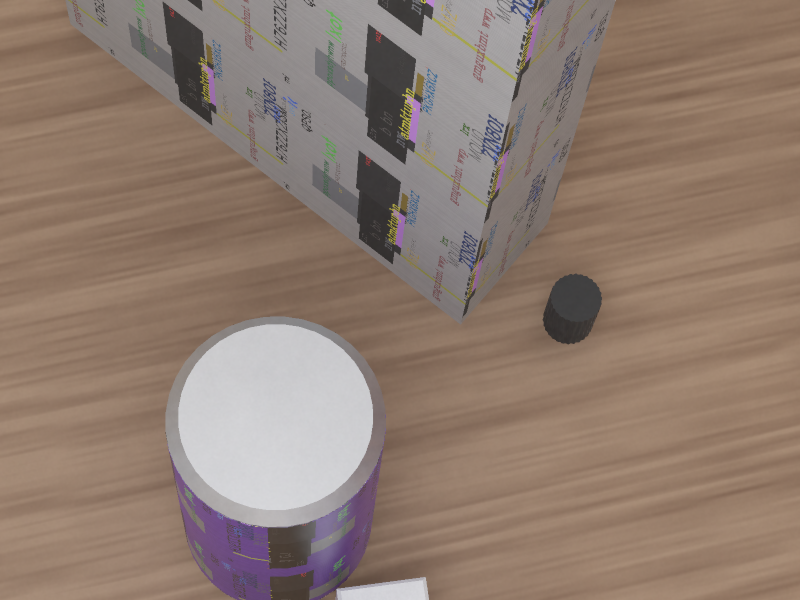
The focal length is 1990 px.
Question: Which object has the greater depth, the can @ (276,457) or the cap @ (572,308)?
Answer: The cap.

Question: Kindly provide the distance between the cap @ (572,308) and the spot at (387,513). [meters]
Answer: 0.099 metres.

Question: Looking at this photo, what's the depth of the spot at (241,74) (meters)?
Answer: 0.689 metres.

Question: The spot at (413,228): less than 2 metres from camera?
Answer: Yes.

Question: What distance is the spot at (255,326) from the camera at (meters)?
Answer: 0.601 metres.

